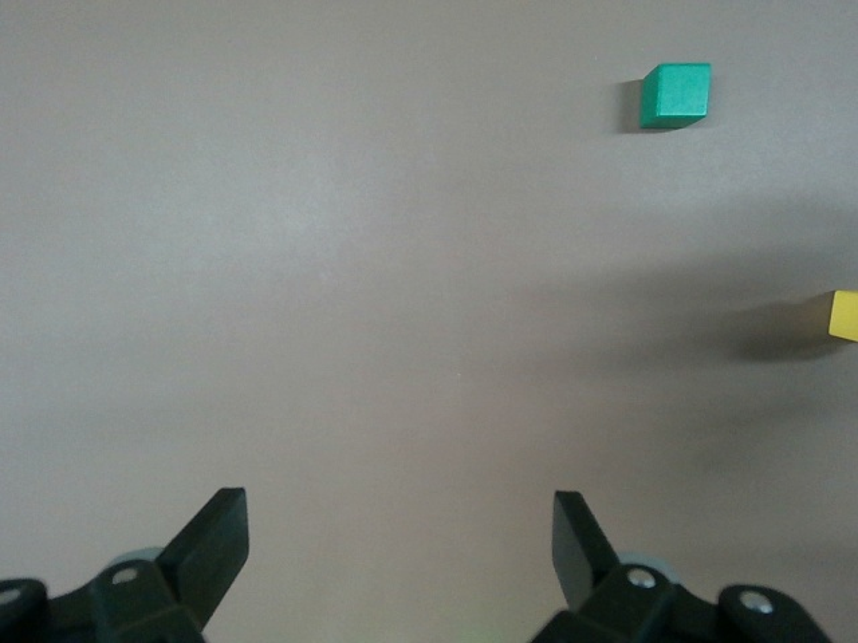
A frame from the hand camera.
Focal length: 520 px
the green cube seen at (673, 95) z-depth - 498 millimetres
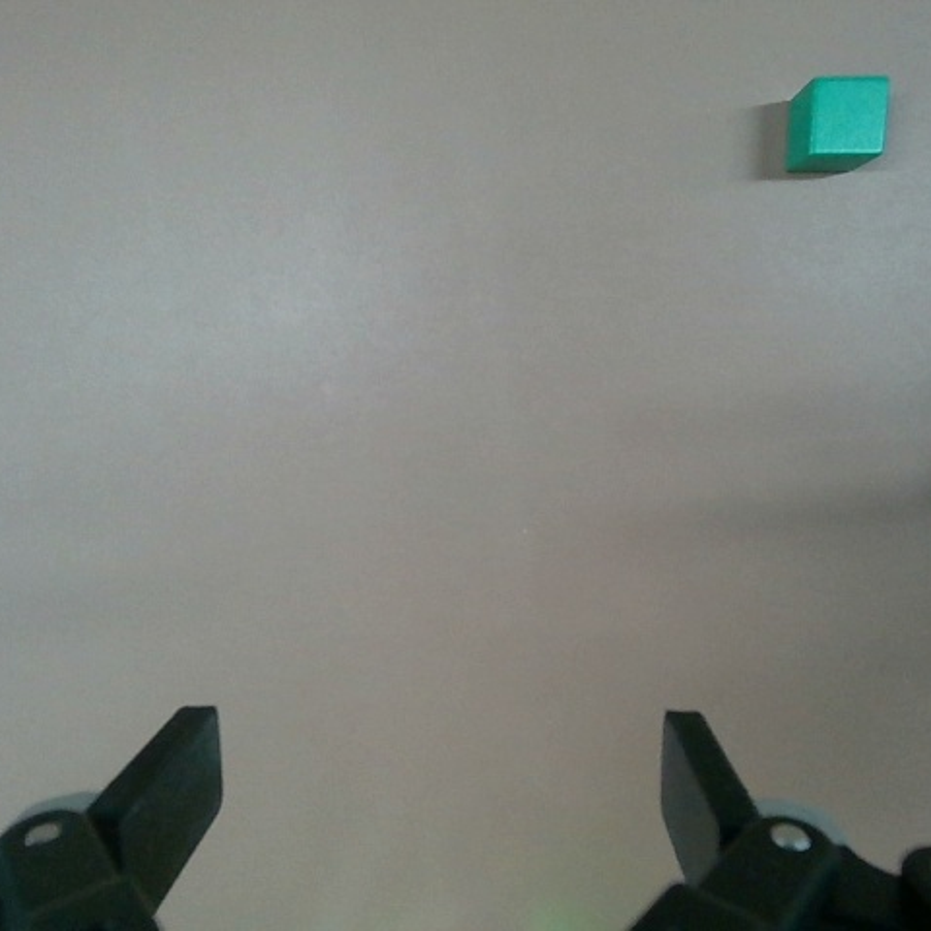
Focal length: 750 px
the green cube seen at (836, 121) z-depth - 495 millimetres
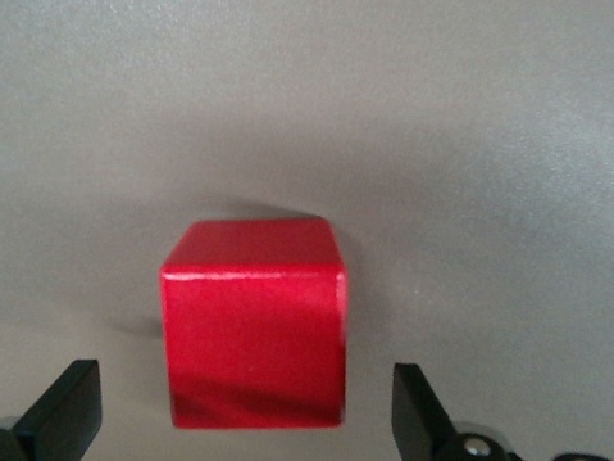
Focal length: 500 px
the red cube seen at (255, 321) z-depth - 131 millimetres
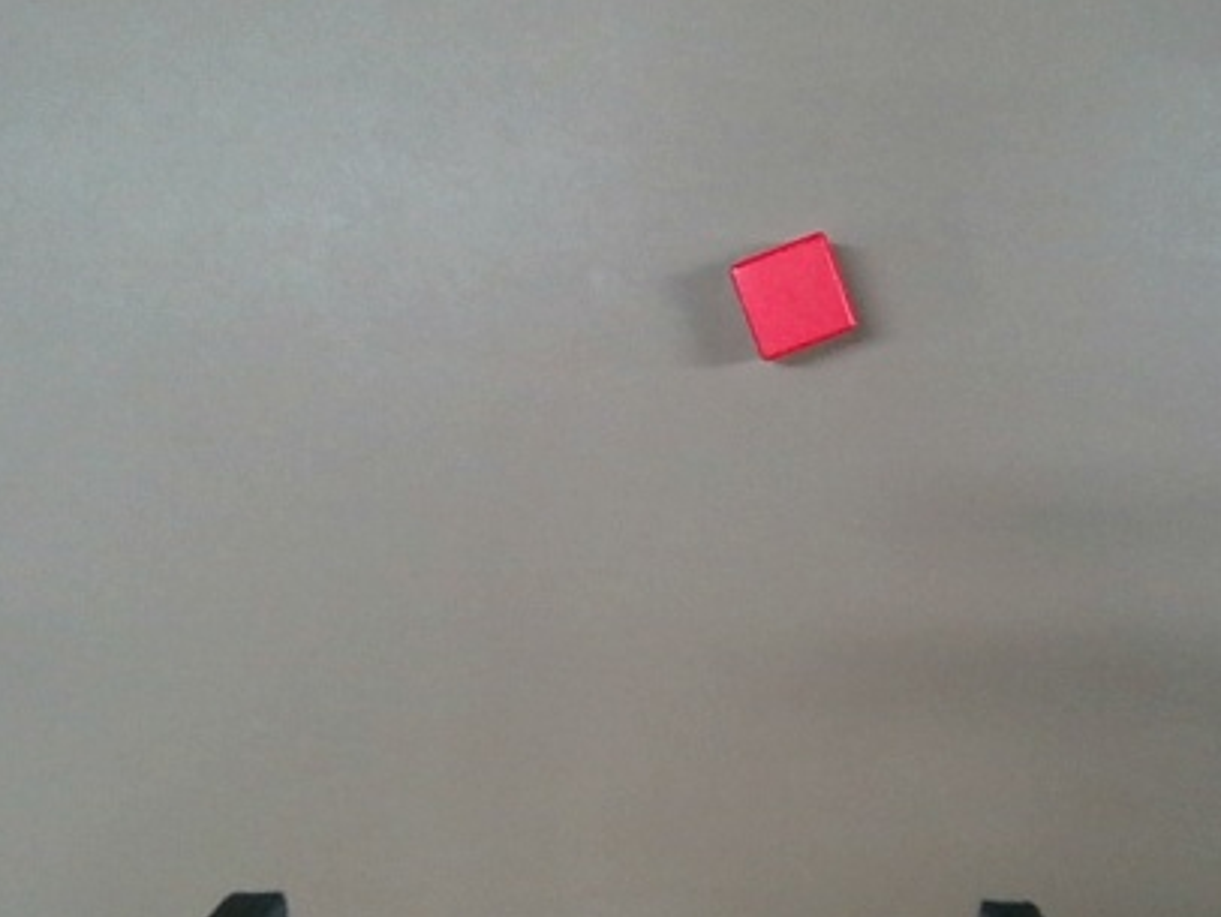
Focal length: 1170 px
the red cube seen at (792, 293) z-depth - 574 millimetres
